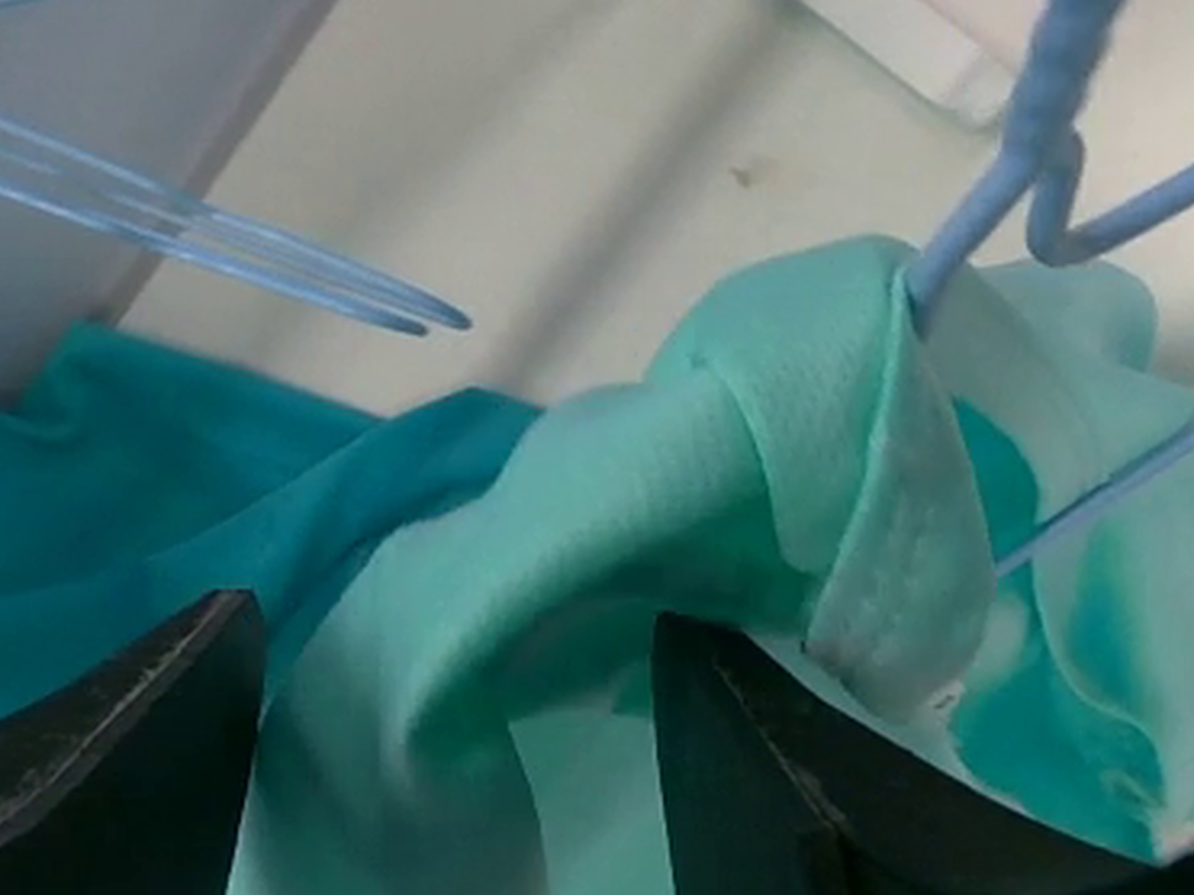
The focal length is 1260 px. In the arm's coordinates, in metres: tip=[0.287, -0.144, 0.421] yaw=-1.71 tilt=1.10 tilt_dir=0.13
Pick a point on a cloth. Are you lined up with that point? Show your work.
Cloth: pixel (806, 478)
Going straight down, the gripper lands at: (449, 622)
Gap right in the picture ≈ 0.044 m
Gap up in the picture ≈ 0.014 m
Picture right, in the arm's axes = (cos(yaw), sin(yaw)) = (cos(-1.71), sin(-1.71)) = (-0.139, -0.990)
Picture up, in the arm's axes = (-sin(yaw), cos(yaw)) = (0.990, -0.139)
Move = gap right · picture right + gap up · picture up = 0.044 · (-0.139, -0.990) + 0.014 · (0.990, -0.139) = (0.008, -0.046) m
Goal = tip + move = (0.287, -0.144) + (0.008, -0.046) = (0.295, -0.190) m
Length of the move = √(0.008² + (-0.046)²) = 0.047 m
Lined up (within 0.02 m)? 0.047 ≥ 0.02, so no
